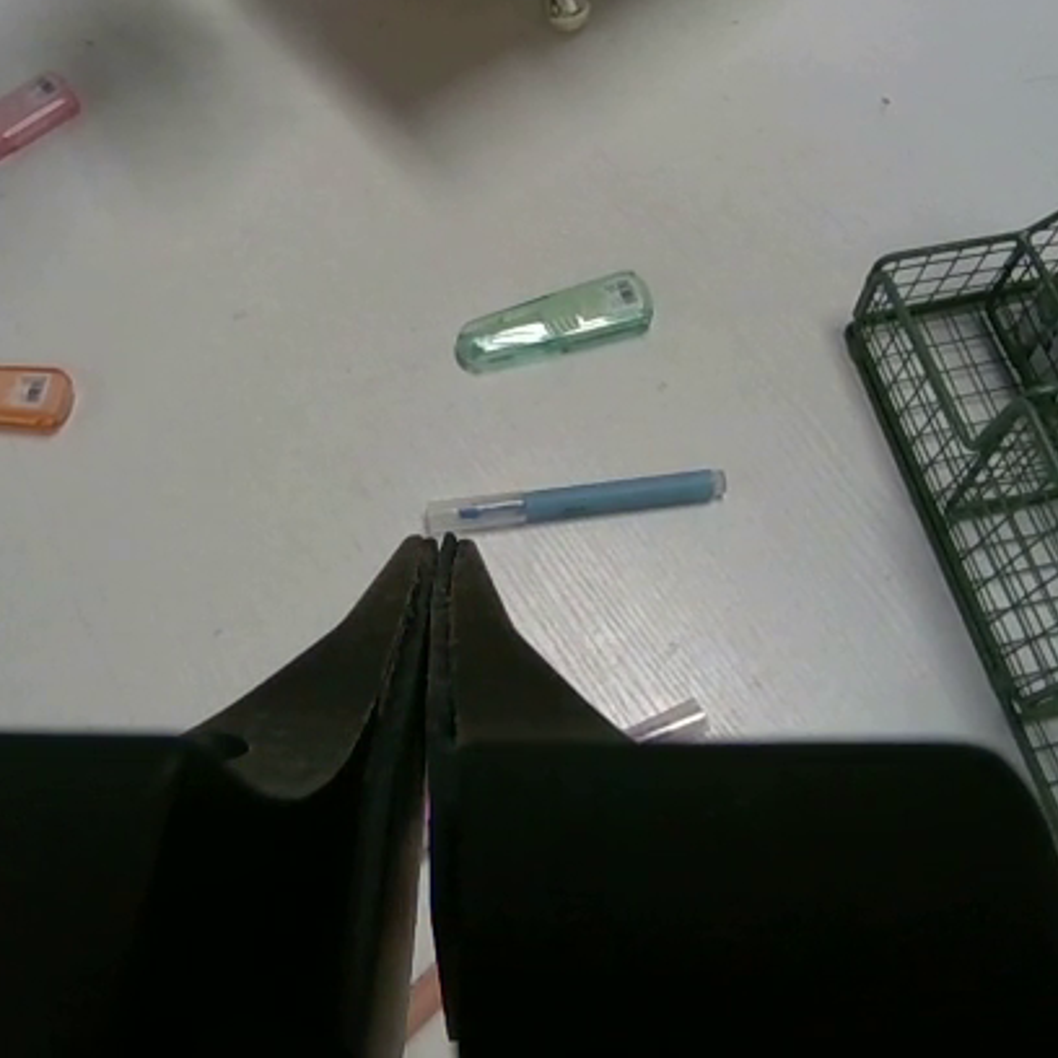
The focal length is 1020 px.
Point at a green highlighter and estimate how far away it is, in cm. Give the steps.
Location: (613, 307)
Edges: (456, 346), (650, 298)
Size in pixels = sqrt((650 - 456)^2 + (346 - 298)^2) = 200 px
Physical size ≈ 8.6 cm
Depth = focal length * physical size / size in pixels = 1020 * 8.6 / 200 = 43.9 cm
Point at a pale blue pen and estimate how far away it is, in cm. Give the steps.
Location: (693, 486)
Edges: (427, 519), (723, 484)
Size in pixels = sqrt((723 - 427)^2 + (519 - 484)^2) = 298 px
Physical size ≈ 11.8 cm
Depth = focal length * physical size / size in pixels = 1020 * 11.8 / 298 = 40.4 cm
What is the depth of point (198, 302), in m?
0.46
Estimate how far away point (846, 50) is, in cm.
51.6
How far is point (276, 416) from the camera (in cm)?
43.0
